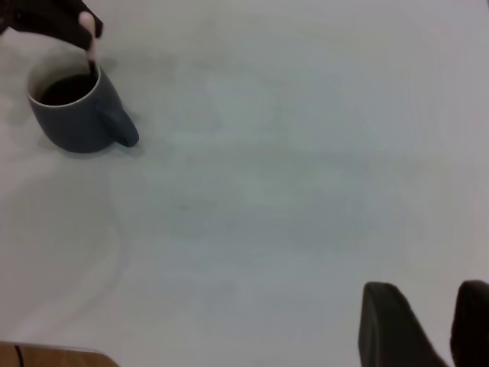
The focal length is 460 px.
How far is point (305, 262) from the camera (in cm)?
49.7
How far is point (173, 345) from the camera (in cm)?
45.3
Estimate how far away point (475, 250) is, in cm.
50.6
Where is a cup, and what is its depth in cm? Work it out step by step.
Pixel: (85, 125)
Opposite edges: (41, 128), (114, 89)
Apparent size = √((114 - 41)² + (128 - 89)²) = 83 px
Physical size ≈ 9.2 cm
Depth = focal length × physical size / apparent size = 460 × 9.2 / 83 = 51.0 cm
